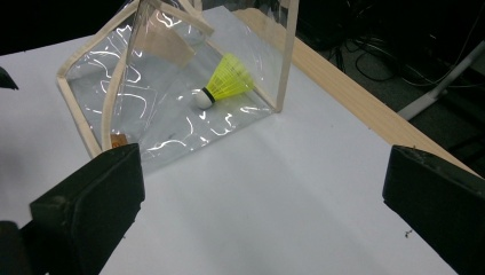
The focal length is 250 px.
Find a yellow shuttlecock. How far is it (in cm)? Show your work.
Position in the image: (226, 80)
Opposite edges: (192, 91), (245, 69)
Size in pixels = √((245 - 192)² + (91 - 69)²) = 57 px
True size ≈ 8.8 cm
Depth = focal length · true size / size in pixels = 250 · 8.8 / 57 = 38.6 cm
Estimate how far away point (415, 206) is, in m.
0.076
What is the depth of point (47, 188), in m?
0.267
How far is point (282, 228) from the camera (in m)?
0.270
